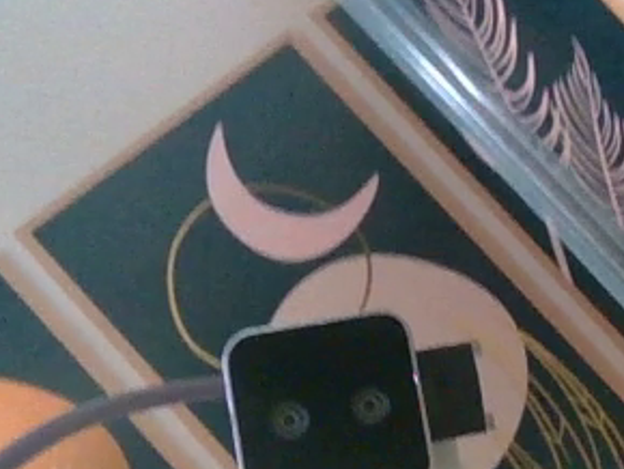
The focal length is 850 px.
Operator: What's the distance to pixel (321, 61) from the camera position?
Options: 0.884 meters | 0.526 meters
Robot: 0.884 meters
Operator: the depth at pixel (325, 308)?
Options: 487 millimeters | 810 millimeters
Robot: 810 millimeters
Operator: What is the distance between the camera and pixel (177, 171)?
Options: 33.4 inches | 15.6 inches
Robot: 33.4 inches
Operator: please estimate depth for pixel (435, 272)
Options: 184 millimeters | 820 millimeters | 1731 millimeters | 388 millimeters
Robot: 820 millimeters
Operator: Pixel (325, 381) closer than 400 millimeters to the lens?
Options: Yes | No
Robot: Yes
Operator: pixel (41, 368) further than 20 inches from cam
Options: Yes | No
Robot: Yes
